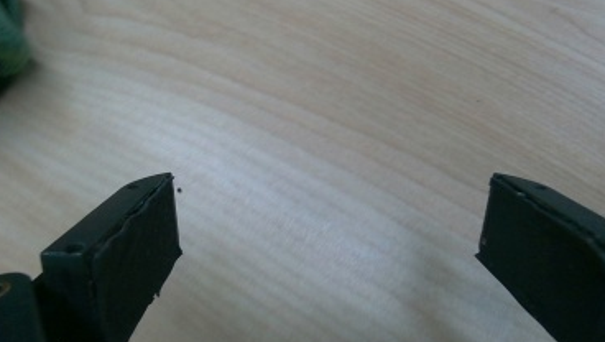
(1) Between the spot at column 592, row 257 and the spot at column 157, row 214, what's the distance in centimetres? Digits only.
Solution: 8.5
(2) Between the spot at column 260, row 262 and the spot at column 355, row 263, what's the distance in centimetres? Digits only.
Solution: 3.2
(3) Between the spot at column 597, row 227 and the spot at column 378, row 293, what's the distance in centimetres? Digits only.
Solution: 6.6
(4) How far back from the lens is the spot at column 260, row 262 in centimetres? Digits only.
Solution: 12.1
